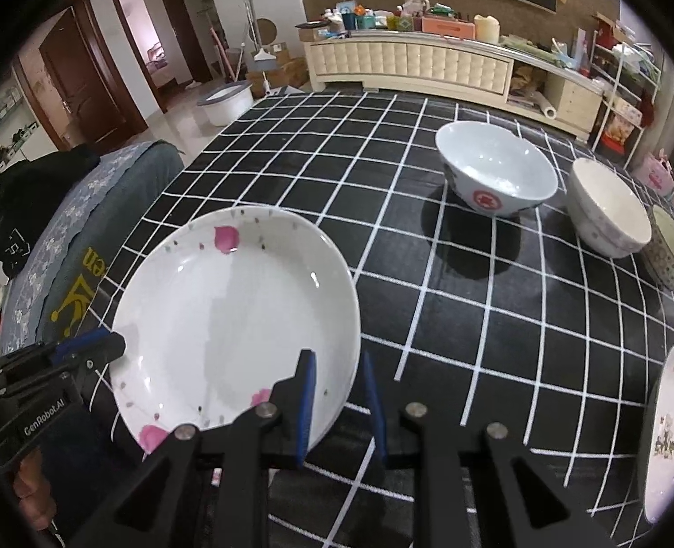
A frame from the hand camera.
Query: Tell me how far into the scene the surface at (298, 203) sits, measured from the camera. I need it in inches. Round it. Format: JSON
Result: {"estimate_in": 10}
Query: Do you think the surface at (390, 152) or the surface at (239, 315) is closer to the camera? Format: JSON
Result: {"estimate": "surface at (239, 315)"}
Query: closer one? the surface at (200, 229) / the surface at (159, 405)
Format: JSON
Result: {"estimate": "surface at (159, 405)"}
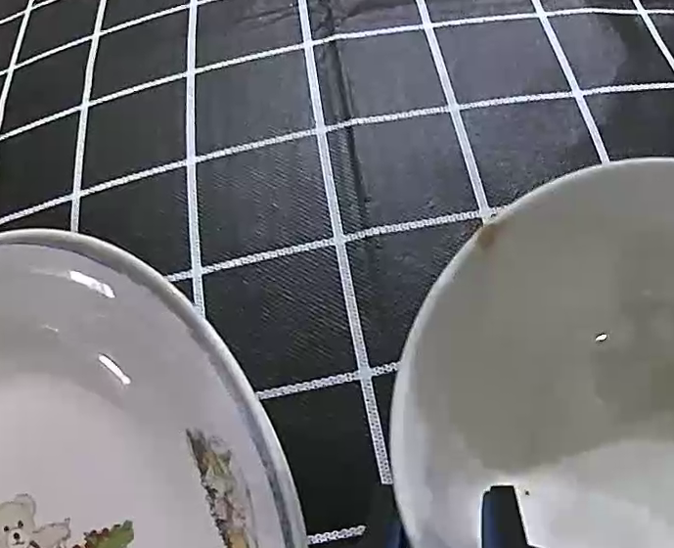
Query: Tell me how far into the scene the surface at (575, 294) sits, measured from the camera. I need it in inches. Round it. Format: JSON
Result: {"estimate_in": 5}
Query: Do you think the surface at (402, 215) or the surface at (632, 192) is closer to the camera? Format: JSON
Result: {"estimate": "surface at (632, 192)"}
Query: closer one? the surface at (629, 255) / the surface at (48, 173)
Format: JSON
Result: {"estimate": "surface at (629, 255)"}
